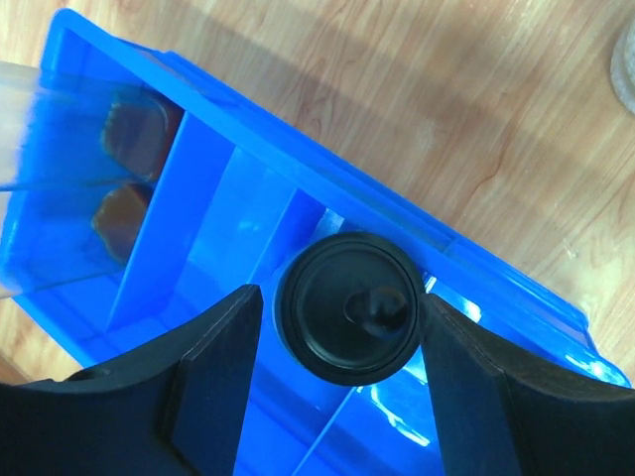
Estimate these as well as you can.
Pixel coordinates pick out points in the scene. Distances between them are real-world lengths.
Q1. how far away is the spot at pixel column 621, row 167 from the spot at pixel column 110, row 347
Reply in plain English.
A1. The distance of the spot at pixel column 110, row 347 from the spot at pixel column 621, row 167 is about 33.6 cm.

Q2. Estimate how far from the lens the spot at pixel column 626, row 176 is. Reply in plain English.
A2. The picture puts the spot at pixel column 626, row 176 at a depth of 21.3 cm.

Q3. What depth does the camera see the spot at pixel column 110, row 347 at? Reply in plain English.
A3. From the look of it, the spot at pixel column 110, row 347 is 30.4 cm from the camera.

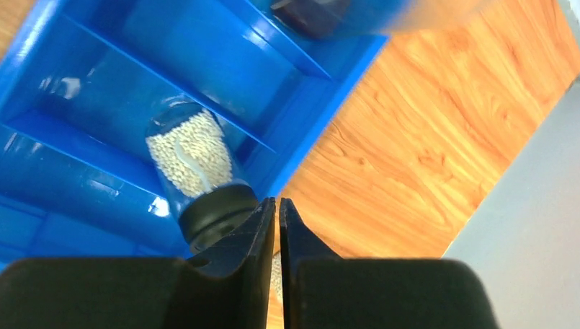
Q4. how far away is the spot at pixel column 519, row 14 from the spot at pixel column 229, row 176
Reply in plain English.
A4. The distance of the spot at pixel column 229, row 176 from the spot at pixel column 519, row 14 is about 44.0 cm.

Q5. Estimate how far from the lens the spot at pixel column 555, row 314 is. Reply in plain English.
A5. The picture puts the spot at pixel column 555, row 314 at a depth of 44.1 cm.

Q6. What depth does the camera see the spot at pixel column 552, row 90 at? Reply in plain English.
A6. From the look of it, the spot at pixel column 552, row 90 is 48.4 cm from the camera.

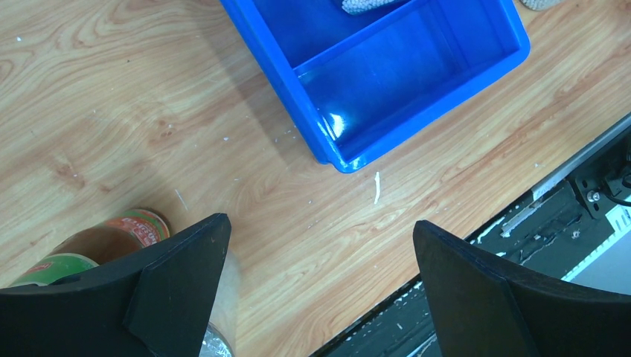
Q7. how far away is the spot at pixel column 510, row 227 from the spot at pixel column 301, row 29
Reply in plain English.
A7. The distance of the spot at pixel column 301, row 29 from the spot at pixel column 510, row 227 is about 32.5 cm.

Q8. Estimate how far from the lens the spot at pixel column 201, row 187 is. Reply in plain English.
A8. The picture puts the spot at pixel column 201, row 187 at a depth of 30.6 cm.

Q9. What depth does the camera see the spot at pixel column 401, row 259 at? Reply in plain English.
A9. From the look of it, the spot at pixel column 401, row 259 is 35.5 cm from the camera.

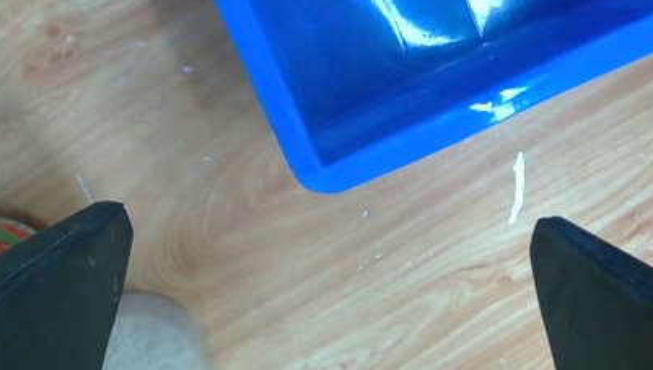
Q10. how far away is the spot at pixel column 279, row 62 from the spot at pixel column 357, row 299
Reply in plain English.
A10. The distance of the spot at pixel column 357, row 299 from the spot at pixel column 279, row 62 is about 11.6 cm.

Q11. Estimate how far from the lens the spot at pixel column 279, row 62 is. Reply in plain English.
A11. The picture puts the spot at pixel column 279, row 62 at a depth of 30.5 cm.

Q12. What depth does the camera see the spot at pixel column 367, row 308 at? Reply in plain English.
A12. From the look of it, the spot at pixel column 367, row 308 is 33.6 cm from the camera.

